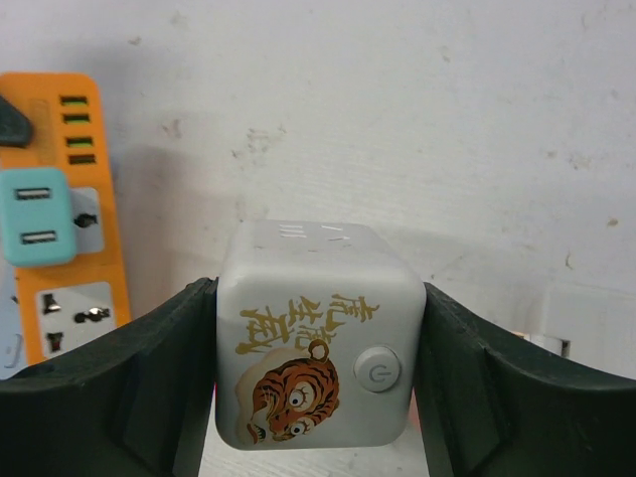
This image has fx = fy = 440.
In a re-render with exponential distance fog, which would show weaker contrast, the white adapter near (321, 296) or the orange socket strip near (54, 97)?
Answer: The orange socket strip
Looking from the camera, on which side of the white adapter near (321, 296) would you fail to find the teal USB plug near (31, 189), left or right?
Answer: Right
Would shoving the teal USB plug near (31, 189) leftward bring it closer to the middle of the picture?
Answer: No
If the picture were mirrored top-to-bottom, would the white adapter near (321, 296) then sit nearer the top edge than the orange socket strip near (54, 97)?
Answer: Yes
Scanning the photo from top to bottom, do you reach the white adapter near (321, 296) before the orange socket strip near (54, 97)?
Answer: No
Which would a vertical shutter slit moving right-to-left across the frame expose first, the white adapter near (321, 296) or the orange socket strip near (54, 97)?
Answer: The white adapter
